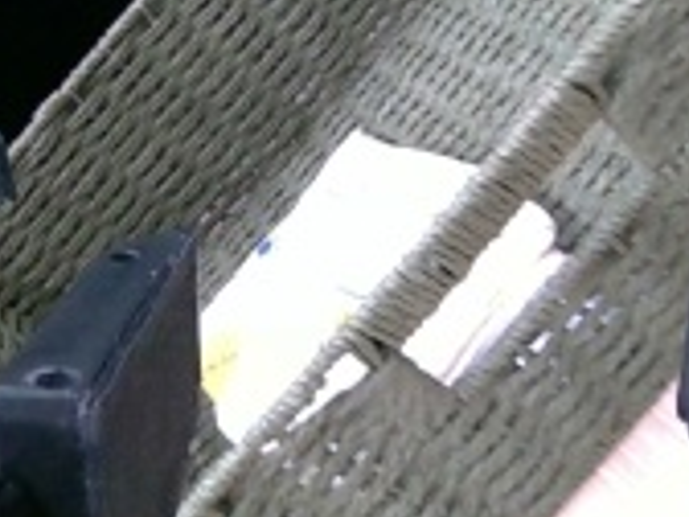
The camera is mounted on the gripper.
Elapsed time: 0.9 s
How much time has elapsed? 0.9 seconds.
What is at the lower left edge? It is a dark, blocky part with holes in it, likely a gripper finger.
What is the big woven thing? It is a greyish basket.
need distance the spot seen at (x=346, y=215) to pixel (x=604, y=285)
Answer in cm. approximately 16 cm
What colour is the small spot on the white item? Blue.
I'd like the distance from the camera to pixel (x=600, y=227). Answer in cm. approximately 25 cm
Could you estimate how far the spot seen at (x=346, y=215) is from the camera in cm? approximately 40 cm
